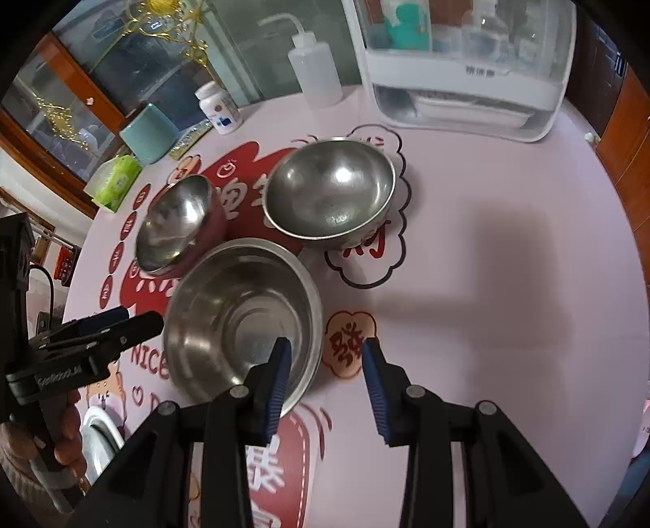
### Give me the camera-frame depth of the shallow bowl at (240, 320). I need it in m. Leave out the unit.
0.22

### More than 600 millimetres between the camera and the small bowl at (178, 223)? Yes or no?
No

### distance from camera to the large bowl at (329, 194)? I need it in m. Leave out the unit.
0.21

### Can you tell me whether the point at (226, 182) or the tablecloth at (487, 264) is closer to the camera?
tablecloth at (487, 264)

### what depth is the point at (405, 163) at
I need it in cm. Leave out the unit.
24

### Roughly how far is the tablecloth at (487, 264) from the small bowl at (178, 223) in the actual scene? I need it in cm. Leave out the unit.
32

